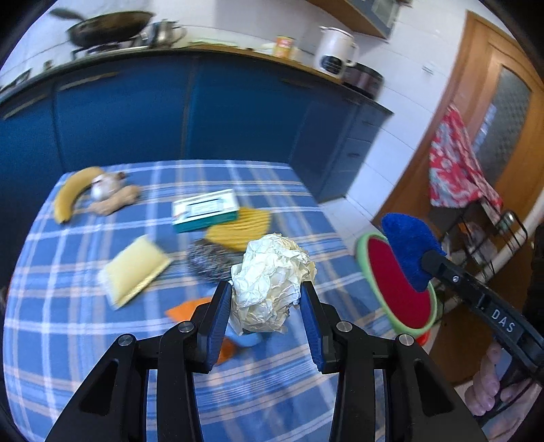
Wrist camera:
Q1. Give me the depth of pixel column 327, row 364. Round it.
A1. 6 cm.

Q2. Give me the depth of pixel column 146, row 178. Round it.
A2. 33 cm.

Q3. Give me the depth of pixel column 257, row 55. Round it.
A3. 45 cm.

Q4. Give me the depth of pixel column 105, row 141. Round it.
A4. 39 cm.

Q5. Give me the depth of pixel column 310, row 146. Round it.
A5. 91 cm.

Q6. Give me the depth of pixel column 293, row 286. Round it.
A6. 12 cm.

